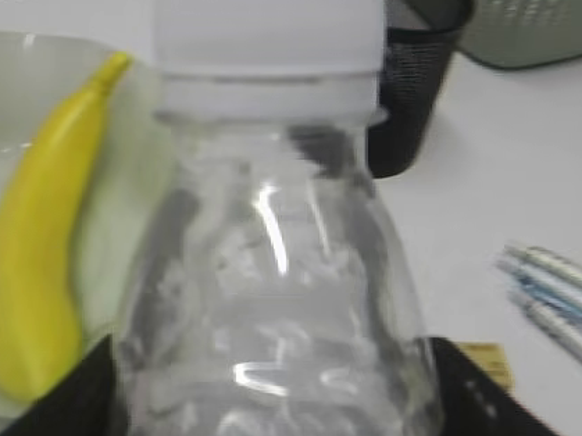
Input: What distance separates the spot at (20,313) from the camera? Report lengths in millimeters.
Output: Maybe 235 mm.
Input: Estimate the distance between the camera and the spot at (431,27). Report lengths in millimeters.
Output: 374 mm from the camera.
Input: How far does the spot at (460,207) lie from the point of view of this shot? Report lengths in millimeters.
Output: The spot at (460,207) sits about 389 mm away.
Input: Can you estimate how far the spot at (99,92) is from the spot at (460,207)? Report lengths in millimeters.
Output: About 206 mm.
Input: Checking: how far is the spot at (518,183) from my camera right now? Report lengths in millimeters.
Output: About 409 mm.
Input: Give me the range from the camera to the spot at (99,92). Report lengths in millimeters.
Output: Somewhere near 332 mm.
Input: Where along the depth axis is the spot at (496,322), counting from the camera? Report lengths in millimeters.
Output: About 340 mm.
